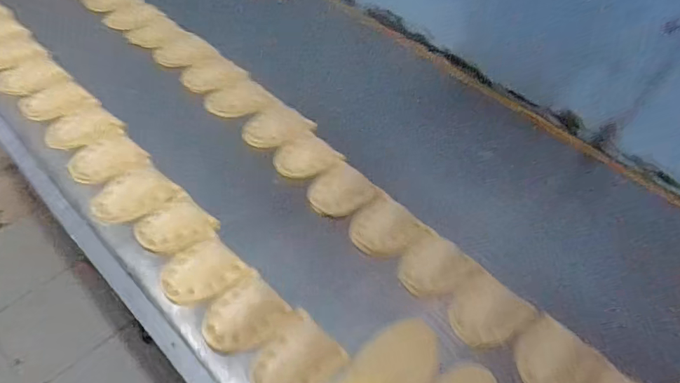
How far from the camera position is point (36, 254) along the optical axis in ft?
4.93

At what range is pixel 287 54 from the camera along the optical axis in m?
1.27

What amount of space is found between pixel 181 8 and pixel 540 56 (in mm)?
965

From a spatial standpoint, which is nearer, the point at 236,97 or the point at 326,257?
the point at 326,257

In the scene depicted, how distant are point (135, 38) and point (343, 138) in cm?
55.3

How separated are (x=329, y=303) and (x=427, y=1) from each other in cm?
75.1

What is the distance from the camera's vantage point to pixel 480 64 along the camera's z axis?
1003 millimetres

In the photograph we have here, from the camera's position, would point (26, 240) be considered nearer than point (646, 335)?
No

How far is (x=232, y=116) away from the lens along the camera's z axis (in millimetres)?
850

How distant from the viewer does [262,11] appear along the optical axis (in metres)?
1.25

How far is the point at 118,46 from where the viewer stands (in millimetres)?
952

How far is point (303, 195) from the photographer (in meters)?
0.74

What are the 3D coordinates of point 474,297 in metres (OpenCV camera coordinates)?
(0.190, 0.149, 0.642)

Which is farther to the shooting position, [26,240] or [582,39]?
[26,240]

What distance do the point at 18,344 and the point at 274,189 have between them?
114.4 cm

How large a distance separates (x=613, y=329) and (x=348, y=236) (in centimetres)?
49.6

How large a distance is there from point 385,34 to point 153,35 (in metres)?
0.53

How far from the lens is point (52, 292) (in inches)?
56.51

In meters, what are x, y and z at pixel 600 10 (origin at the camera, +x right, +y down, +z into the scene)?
(0.449, -0.312, 0.783)

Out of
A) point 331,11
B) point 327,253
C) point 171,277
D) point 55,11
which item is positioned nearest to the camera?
point 171,277

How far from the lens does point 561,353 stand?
0.59 meters

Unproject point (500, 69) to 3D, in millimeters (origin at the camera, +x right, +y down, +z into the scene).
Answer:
(345, -261, 975)

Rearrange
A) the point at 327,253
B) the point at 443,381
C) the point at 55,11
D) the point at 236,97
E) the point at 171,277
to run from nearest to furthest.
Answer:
the point at 443,381 → the point at 171,277 → the point at 327,253 → the point at 236,97 → the point at 55,11
